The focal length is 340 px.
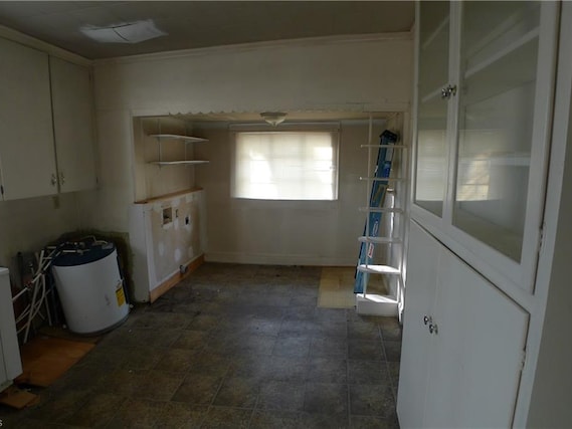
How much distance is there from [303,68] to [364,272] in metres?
1.99

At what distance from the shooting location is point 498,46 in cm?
90

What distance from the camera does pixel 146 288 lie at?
3517 millimetres

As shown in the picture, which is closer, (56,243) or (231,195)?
(56,243)

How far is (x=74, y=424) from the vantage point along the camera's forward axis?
1956 mm

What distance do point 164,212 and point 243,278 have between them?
1.32m

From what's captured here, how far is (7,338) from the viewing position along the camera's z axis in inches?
83.6

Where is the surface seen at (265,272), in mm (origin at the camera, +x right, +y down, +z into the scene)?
(-280, 804, 4614)

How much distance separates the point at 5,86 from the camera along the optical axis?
7.85 ft

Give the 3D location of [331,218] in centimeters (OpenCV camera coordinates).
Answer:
(65, 6, 481)

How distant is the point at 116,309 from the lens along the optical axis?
308cm

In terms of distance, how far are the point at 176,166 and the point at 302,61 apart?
2317mm

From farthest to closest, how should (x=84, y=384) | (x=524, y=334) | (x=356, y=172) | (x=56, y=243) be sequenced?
(x=356, y=172), (x=56, y=243), (x=84, y=384), (x=524, y=334)

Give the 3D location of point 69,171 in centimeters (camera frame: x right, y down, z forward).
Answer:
(-195, -39, 300)

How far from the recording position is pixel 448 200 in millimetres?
1139

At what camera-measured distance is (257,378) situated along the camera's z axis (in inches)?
93.9

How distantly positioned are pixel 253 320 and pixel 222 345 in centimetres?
48

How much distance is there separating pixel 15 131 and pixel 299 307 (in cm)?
288

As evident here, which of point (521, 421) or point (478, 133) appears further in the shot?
point (478, 133)

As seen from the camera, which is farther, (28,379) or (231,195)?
(231,195)

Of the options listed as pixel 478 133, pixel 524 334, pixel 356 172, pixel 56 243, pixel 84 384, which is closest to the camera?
pixel 524 334

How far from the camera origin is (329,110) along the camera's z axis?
2.85 meters

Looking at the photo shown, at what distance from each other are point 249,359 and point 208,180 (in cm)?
303
